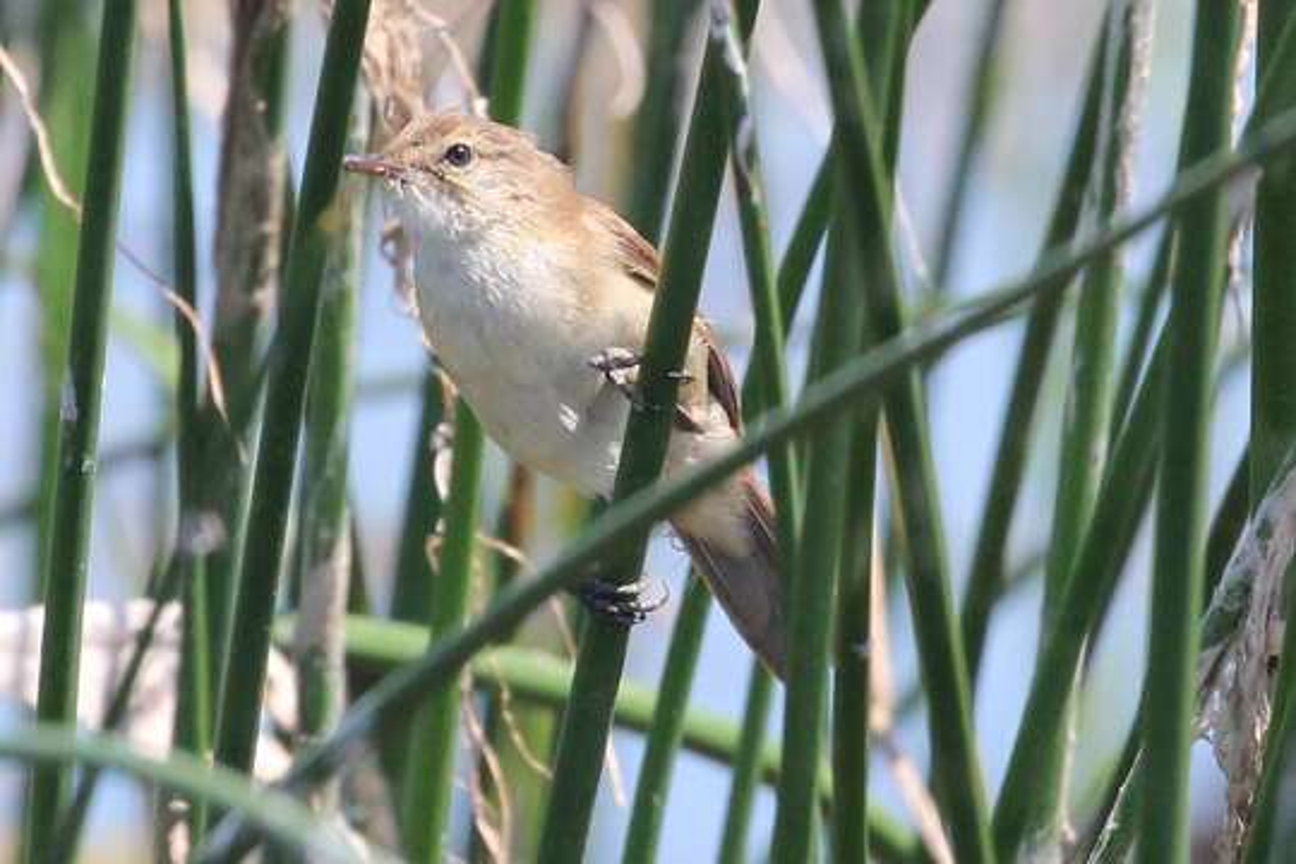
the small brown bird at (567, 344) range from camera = 75cm
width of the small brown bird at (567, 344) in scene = 5cm
